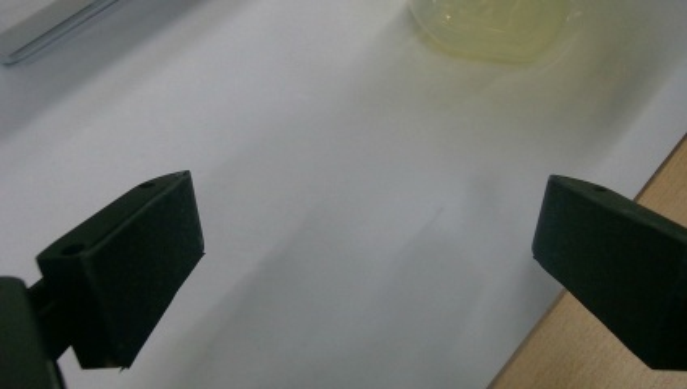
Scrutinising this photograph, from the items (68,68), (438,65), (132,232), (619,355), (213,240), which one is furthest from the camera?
(68,68)

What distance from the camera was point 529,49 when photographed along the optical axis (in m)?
0.153

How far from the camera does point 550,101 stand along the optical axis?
0.463 feet

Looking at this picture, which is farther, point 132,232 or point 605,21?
point 605,21

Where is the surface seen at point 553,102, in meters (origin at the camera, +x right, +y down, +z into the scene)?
(0.084, -0.037, 0.141)

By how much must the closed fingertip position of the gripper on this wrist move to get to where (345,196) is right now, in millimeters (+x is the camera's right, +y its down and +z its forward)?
(-9, -1, 20)

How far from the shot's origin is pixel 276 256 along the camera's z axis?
125mm

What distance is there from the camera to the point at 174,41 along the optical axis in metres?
0.176

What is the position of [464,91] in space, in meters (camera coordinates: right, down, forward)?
(0.050, -0.043, 0.147)

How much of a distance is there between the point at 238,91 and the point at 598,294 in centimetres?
14.8

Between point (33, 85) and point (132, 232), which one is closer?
point (132, 232)

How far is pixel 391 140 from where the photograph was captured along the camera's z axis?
140 mm

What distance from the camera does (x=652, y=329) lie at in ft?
0.206

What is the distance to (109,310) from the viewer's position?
0.060m

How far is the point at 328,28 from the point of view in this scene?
6.66 inches

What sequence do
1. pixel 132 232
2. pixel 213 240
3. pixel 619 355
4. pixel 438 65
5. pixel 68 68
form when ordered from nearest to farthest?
pixel 132 232, pixel 619 355, pixel 213 240, pixel 438 65, pixel 68 68

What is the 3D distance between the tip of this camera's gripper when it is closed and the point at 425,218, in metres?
0.025

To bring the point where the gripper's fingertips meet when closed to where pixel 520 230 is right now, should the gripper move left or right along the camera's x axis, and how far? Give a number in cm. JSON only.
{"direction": "right", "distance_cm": 5.1}

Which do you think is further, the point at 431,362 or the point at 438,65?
the point at 438,65

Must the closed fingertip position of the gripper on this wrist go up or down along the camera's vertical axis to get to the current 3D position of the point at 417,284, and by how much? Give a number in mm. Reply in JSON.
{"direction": "down", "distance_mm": 28}

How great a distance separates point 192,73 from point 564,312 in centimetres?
17.8

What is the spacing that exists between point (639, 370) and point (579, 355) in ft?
0.052

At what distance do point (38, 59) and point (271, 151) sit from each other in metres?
0.142

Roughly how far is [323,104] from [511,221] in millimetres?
87

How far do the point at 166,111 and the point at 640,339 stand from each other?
0.176m

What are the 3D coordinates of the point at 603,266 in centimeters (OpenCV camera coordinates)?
(5.4, 1.5, 7.2)

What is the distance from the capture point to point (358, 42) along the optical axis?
0.163 m
